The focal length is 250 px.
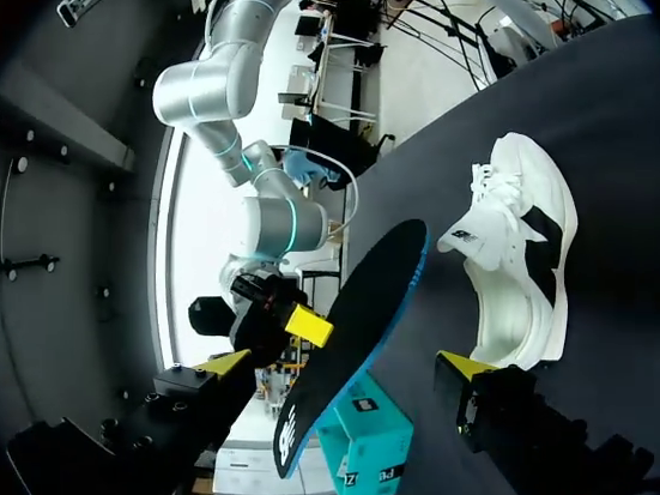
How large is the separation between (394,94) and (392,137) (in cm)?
56.2

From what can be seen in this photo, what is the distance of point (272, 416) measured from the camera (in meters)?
3.15

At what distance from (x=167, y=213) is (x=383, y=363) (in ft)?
9.84

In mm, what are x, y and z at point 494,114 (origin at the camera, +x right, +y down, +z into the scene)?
(260, -221, 305)

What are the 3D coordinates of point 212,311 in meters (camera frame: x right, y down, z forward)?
(-1.092, 0.571, 2.110)

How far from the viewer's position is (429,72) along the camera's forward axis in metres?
1.67

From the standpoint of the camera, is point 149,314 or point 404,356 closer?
point 404,356

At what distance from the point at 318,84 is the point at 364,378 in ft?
10.49

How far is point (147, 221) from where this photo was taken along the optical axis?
2535mm

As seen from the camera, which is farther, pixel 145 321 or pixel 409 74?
pixel 145 321

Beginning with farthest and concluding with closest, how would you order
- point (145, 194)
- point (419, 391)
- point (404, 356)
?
point (145, 194), point (404, 356), point (419, 391)

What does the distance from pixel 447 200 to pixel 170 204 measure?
3.43m

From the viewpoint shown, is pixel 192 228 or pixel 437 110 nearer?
pixel 437 110

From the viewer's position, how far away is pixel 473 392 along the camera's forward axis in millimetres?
63

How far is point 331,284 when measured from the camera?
3.52 m

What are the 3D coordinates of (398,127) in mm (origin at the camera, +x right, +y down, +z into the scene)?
(659, -1200, 2253)

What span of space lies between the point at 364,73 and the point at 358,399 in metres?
4.25

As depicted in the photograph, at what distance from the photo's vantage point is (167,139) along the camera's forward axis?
2480mm

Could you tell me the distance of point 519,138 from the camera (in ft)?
0.73

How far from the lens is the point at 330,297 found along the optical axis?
11.549 feet

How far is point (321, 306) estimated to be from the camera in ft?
11.46

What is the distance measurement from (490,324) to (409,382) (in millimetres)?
349

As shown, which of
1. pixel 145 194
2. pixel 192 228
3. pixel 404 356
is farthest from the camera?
pixel 192 228
